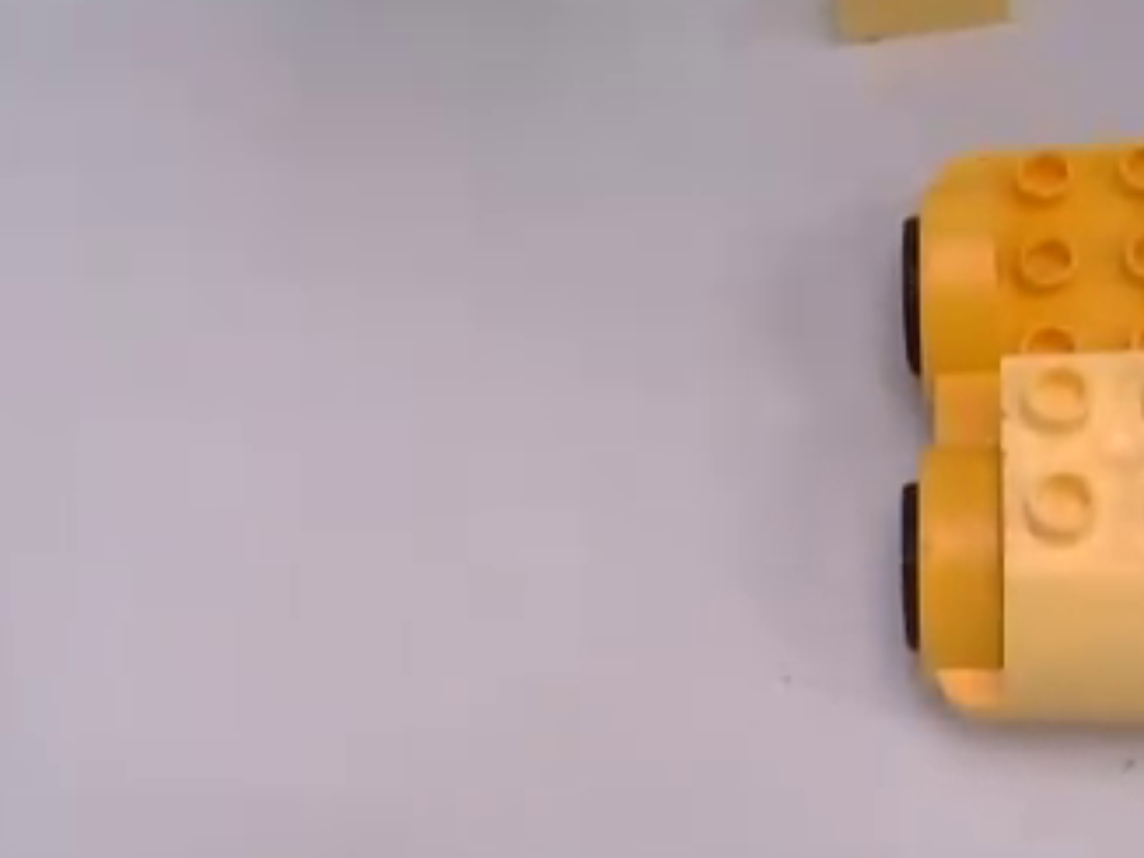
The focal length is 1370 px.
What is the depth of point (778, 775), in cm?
22.3
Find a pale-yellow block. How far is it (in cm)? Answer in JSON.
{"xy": [1128, 523], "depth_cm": 18.3}
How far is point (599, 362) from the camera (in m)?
0.259
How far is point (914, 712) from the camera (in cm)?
22.0
